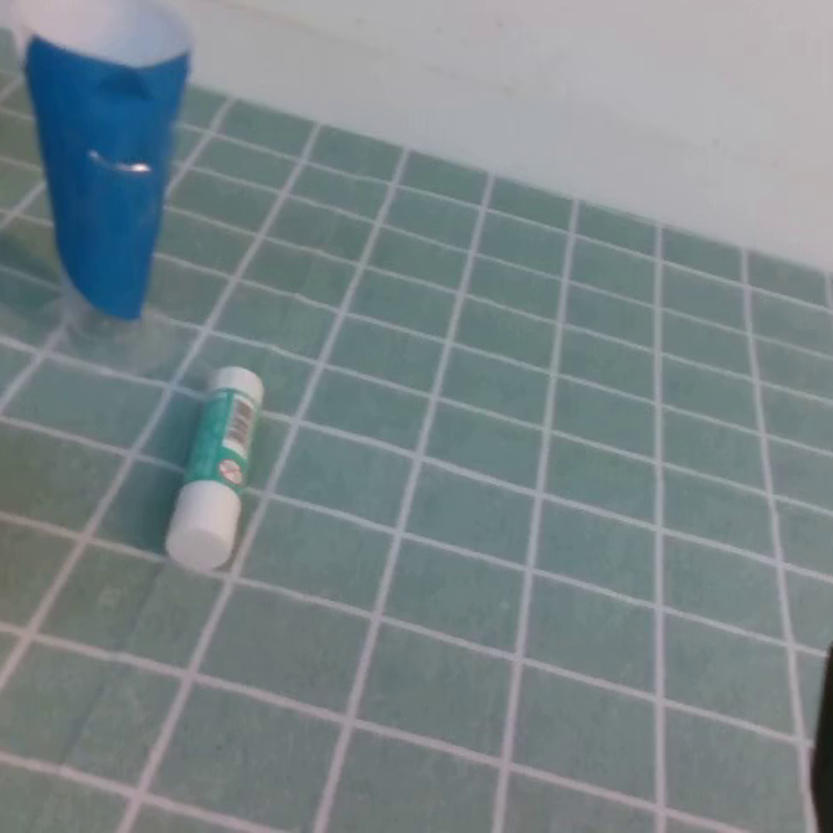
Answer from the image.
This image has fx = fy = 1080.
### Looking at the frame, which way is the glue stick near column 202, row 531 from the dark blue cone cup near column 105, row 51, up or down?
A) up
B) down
B) down

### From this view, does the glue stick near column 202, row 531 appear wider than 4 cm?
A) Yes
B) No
B) No

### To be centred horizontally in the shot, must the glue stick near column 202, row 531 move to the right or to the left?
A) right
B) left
A) right

